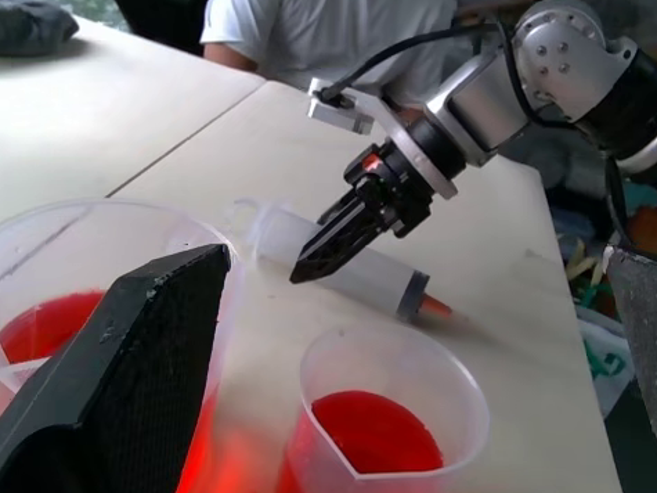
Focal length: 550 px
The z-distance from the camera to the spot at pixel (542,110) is 32.4 cm.
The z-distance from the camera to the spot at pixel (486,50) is 32.7 cm.
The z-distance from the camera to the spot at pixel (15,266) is 21.0 cm.
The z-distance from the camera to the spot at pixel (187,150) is 51.2 cm.
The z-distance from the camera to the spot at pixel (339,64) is 103.0 cm.
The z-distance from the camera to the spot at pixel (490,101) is 32.4 cm.
